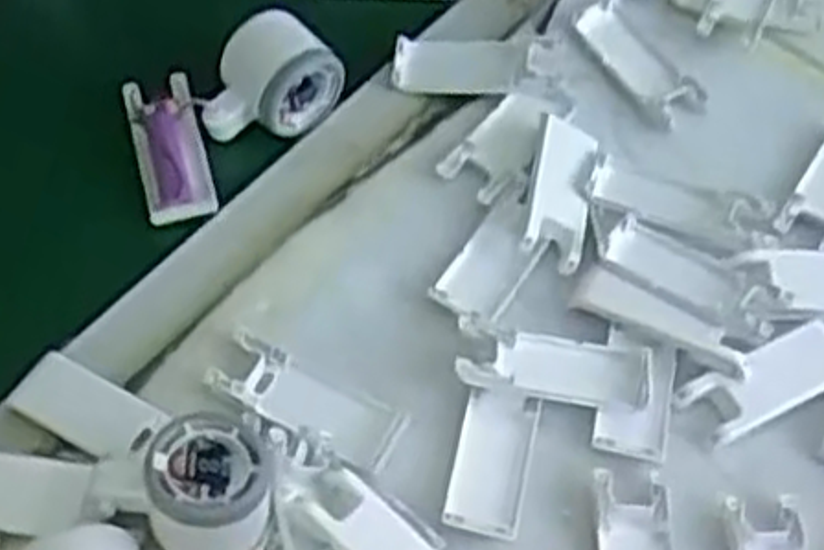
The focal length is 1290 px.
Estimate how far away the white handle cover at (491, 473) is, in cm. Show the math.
Edges: (506, 389), (477, 535)
Real span ≈ 7.7 cm
Apparent span = √((506 - 477)² + (535 - 389)²) = 149 px
Depth = focal length · real span / apparent span = 1290 · 7.7 / 149 = 66.7 cm
